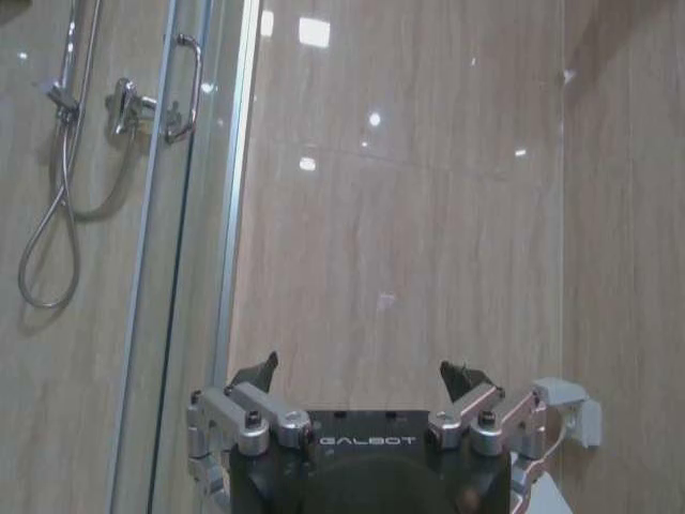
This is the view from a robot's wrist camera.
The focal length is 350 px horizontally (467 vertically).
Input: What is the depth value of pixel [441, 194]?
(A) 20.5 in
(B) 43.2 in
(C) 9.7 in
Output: (B) 43.2 in
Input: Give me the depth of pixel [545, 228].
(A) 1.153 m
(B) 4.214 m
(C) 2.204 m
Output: (A) 1.153 m
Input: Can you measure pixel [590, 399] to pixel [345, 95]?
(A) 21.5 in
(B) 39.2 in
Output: (B) 39.2 in
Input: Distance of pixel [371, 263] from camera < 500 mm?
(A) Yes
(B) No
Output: (B) No
